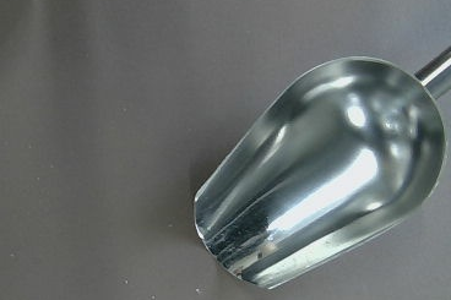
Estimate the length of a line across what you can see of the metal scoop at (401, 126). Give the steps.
Actual span ≈ 8.3 cm
Edge pixels: (341, 59), (440, 171)
Span in pixels = √((440 − 341)² + (171 − 59)²) = 149 px
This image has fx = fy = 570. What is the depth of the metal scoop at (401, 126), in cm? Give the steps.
Depth = focal length × actual span ÷ span in pixels = 570 × 8.3 ÷ 149 = 31.8 cm
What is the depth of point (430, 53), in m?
0.352
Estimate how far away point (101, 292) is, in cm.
34.7
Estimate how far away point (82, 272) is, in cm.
34.7
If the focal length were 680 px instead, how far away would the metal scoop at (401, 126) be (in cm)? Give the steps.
Depth = focal length × actual span ÷ span in pixels = 680 × 8.3 ÷ 149 = 37.9 cm
